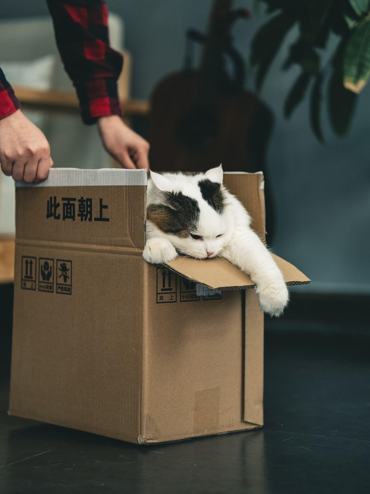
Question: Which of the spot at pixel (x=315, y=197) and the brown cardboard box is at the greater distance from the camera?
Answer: spot at pixel (x=315, y=197)

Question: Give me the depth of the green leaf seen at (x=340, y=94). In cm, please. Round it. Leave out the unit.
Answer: 195

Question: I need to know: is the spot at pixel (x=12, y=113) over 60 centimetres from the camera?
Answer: Yep

